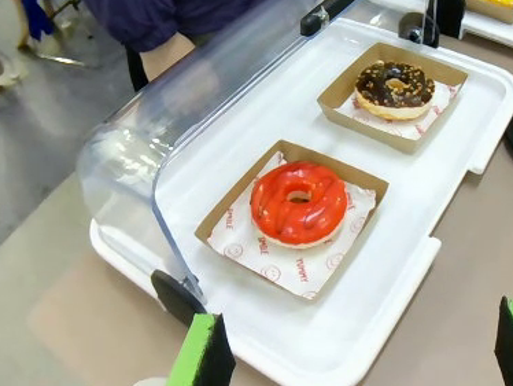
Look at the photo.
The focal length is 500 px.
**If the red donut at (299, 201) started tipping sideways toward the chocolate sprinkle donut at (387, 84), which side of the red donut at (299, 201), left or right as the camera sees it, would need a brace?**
right

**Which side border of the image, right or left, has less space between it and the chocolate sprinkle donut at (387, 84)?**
right

